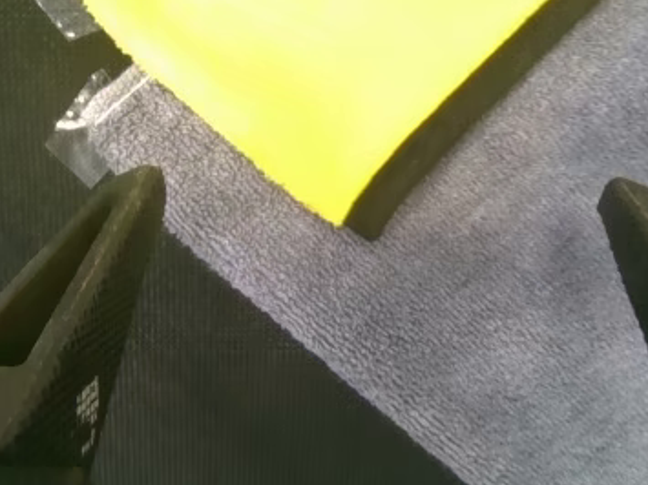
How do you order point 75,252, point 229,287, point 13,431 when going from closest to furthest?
point 13,431 < point 75,252 < point 229,287

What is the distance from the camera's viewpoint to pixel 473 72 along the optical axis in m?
0.15

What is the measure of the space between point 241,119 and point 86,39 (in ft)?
0.16

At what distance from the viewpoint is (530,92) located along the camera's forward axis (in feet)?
0.50

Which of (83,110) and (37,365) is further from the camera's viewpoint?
(83,110)

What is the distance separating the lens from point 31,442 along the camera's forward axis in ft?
0.24

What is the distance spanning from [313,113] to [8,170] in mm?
87

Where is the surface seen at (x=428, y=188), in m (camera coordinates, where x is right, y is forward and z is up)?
(0.029, 0.162, 0.015)

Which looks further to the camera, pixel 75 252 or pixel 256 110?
pixel 256 110

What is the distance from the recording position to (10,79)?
0.512 ft

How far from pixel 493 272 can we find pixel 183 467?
0.376ft

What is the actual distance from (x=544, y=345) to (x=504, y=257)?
0.103 ft

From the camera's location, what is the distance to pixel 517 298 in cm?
17.2

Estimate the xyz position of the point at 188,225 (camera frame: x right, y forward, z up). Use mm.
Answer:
(-37, 163, 5)

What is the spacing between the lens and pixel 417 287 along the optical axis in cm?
17.0

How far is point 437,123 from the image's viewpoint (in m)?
0.16

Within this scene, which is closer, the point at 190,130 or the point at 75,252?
the point at 75,252

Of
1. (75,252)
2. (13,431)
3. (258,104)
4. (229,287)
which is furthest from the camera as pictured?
(229,287)

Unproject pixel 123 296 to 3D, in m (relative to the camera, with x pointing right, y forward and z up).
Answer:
(-0.035, 0.104, -0.009)

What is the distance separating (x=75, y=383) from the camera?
86 millimetres

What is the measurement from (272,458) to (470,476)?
0.06 m

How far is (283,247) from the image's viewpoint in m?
0.17

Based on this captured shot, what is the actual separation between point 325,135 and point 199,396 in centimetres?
9.1
